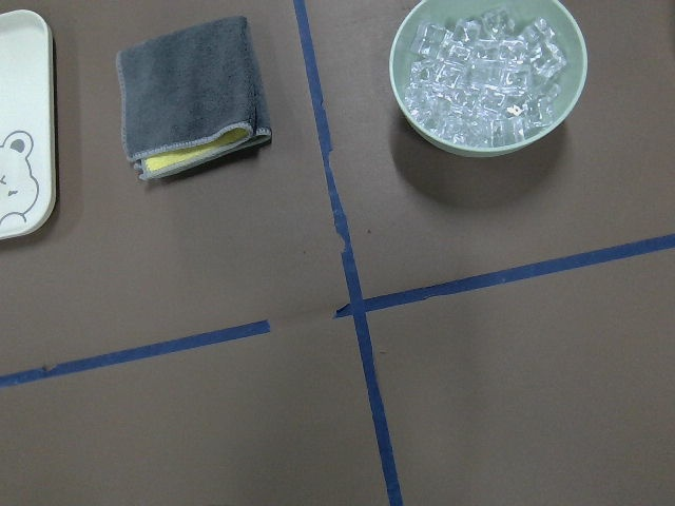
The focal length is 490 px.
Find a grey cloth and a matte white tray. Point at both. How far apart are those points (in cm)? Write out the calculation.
Grey cloth: pixel (191, 84), depth ≈ 41.9 cm
Matte white tray: pixel (26, 83), depth ≈ 45.7 cm
Difference across the image ≈ 16.7 cm
Depth difference = 45.7 - 41.9 = 3.8 cm
Straight-line distance = √(difference across the image² + depth difference²) = √(16.7² + 3.8²) = 17.1 cm
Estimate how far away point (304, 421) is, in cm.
37.0
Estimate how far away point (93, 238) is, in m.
0.42
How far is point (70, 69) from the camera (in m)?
0.46
